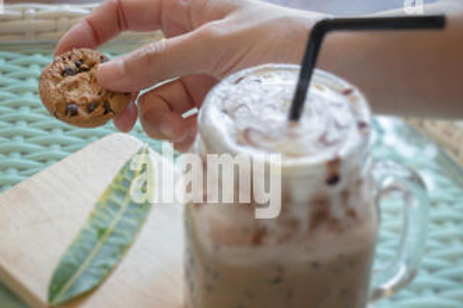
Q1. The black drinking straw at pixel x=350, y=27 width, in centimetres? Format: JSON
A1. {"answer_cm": 0.5}

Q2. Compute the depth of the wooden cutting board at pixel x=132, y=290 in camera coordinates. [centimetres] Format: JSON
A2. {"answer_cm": 45.2}

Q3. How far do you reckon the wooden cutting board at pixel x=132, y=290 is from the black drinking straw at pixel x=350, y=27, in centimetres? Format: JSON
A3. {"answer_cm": 15.8}

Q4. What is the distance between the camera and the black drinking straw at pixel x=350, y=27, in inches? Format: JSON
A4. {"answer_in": 15.2}

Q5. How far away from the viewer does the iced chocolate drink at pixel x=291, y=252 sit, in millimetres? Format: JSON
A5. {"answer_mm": 367}

